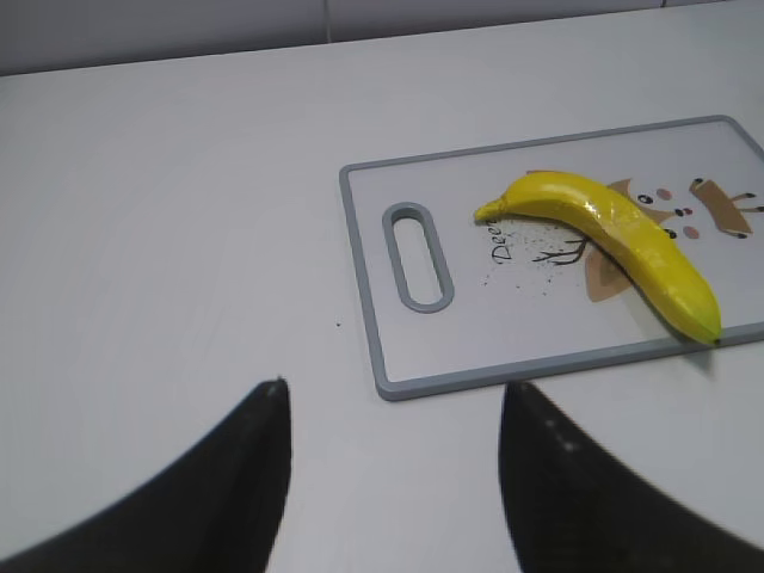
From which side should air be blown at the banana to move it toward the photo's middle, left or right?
Right.

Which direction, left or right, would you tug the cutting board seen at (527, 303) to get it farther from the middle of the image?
Right.

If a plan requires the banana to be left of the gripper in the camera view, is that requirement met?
No.

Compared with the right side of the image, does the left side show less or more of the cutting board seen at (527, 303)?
Less.

